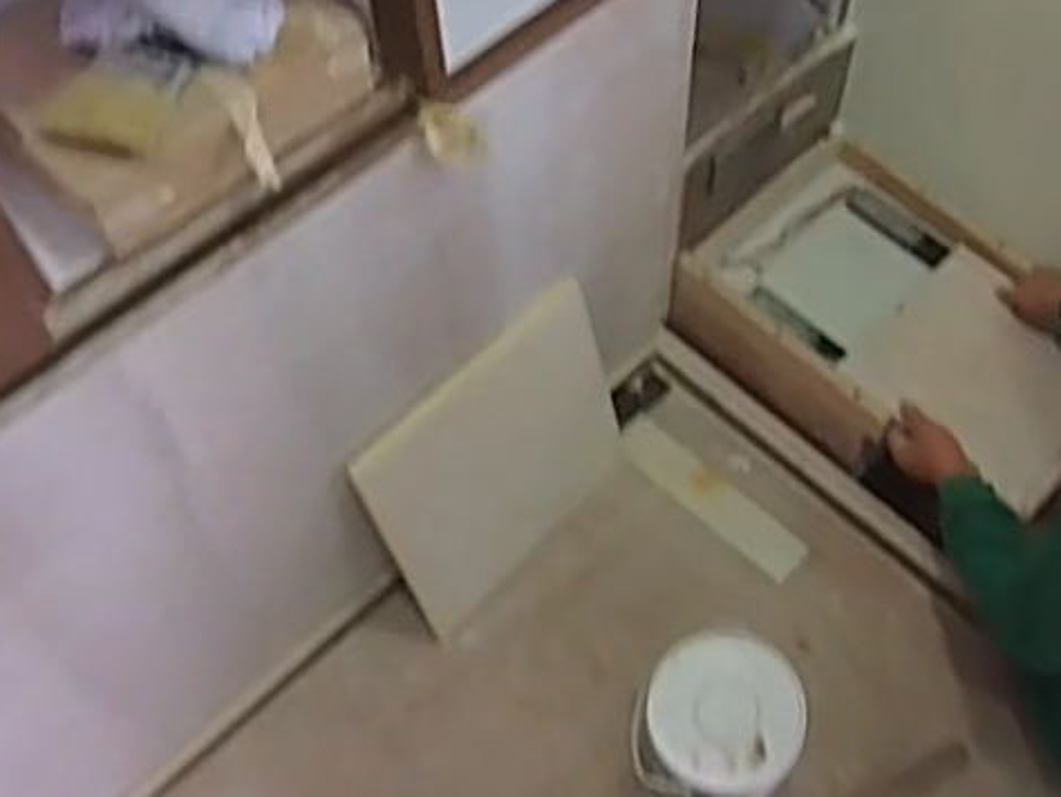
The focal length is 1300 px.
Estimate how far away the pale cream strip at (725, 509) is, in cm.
181.9
